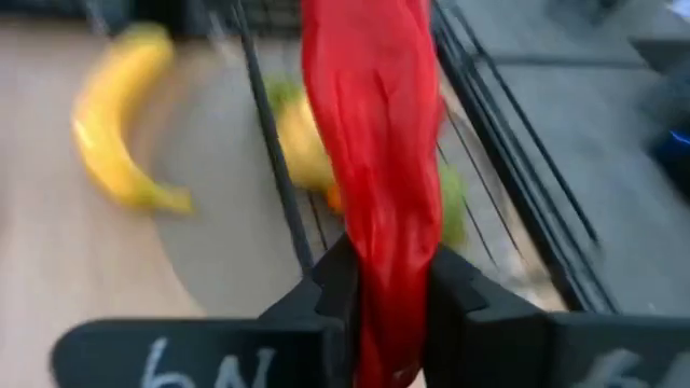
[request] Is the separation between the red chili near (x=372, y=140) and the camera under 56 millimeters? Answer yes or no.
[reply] no
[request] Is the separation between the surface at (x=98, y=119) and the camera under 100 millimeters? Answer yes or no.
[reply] no
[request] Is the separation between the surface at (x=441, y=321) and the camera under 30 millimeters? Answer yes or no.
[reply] no
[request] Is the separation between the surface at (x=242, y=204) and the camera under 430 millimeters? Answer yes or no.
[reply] yes
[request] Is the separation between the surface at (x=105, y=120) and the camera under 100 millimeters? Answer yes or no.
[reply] no
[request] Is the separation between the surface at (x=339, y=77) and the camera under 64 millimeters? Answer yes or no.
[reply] no
